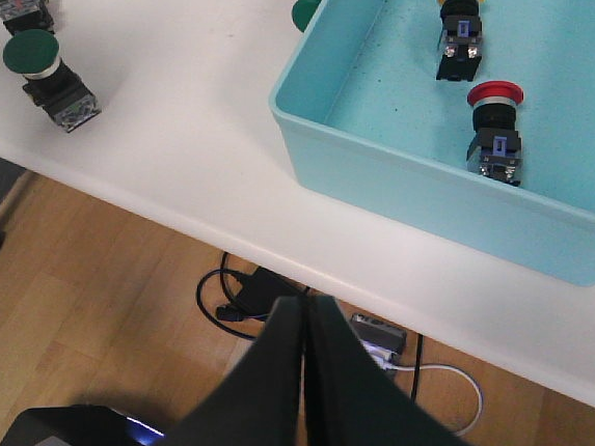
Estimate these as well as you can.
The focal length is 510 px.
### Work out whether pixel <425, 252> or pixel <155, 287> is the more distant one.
pixel <155, 287>

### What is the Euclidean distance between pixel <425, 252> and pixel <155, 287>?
91.1 centimeters

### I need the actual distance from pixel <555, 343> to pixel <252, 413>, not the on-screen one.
31.7 centimeters

